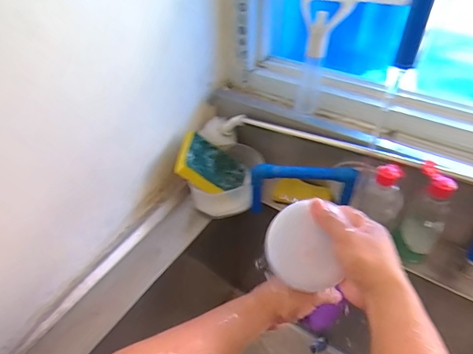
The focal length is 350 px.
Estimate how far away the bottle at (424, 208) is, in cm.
54.6
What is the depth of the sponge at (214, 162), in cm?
68.0
